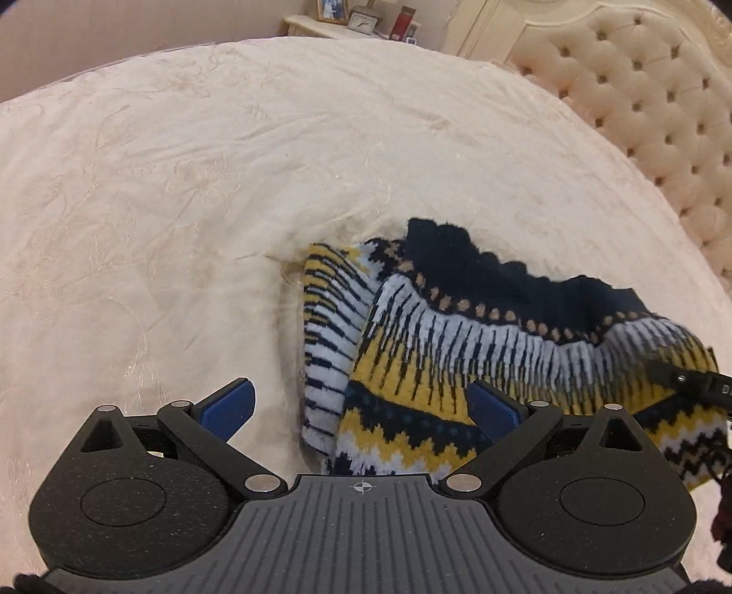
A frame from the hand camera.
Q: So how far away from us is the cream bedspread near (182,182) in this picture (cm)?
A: Around 24.0 cm.
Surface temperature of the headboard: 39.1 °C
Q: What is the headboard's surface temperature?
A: 39.1 °C
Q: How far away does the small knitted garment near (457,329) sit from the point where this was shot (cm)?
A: The small knitted garment near (457,329) sits about 22.8 cm away.
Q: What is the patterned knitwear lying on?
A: The cream bedspread
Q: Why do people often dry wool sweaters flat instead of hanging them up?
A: Wet wool is heavy, so hanging it can stretch the sweater out of shape.
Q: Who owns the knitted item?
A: The photo doesn't show who it belongs to, so I can't tell.
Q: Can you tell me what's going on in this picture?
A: A black gripper with blue pads is in front of a patterned knitted item lying on a bed with a cream cover and a tufted headboard, with a small table of objects in the background.
